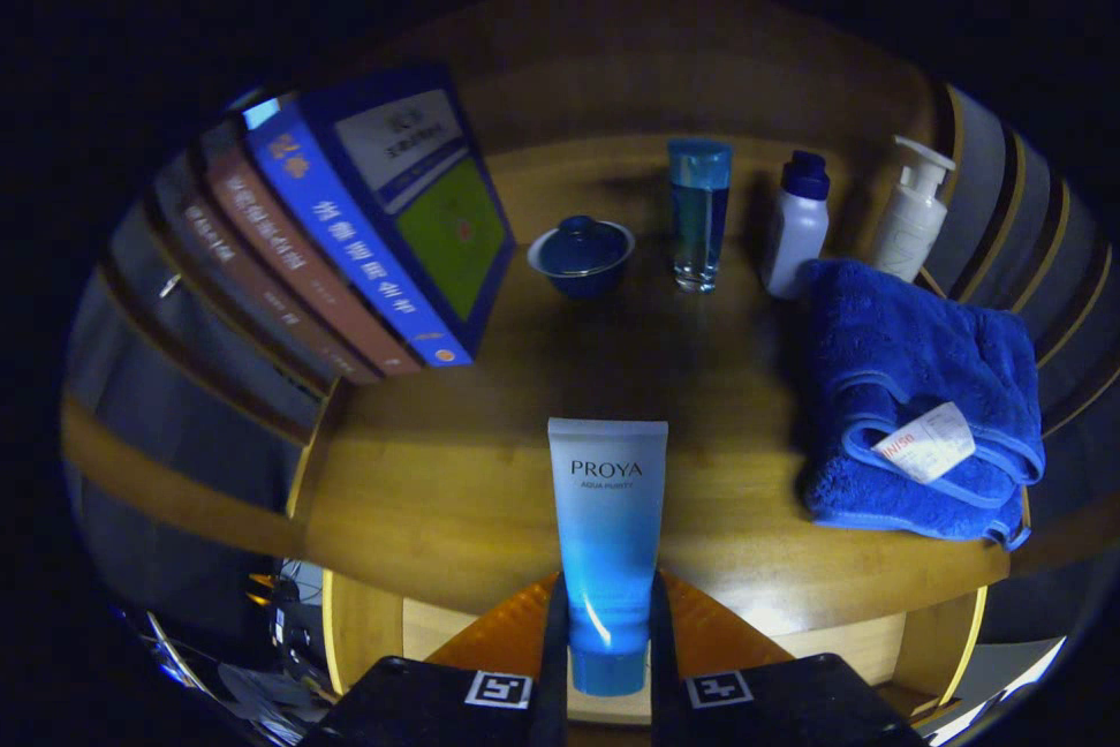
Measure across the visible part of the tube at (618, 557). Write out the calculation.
Actual size ≈ 3.1 cm
Opposite edges: (561, 557), (656, 557)
Size in pixels = 656 - 561 = 95 px
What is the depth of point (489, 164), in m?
0.220
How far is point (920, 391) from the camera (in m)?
0.133
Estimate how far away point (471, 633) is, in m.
0.087
